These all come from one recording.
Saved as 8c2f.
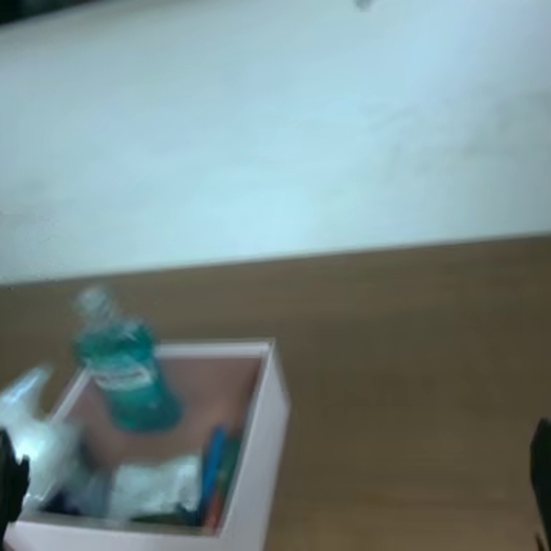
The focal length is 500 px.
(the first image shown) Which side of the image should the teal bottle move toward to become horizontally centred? right
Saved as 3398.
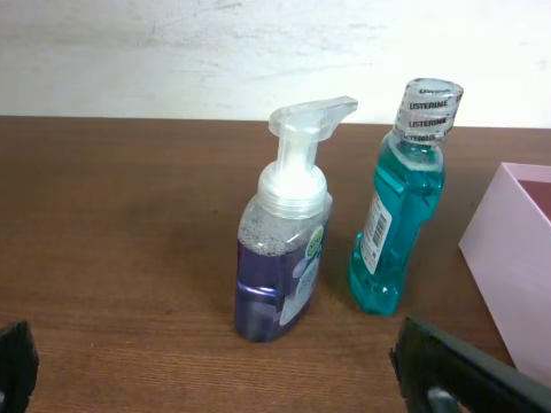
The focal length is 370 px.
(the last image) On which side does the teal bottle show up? right
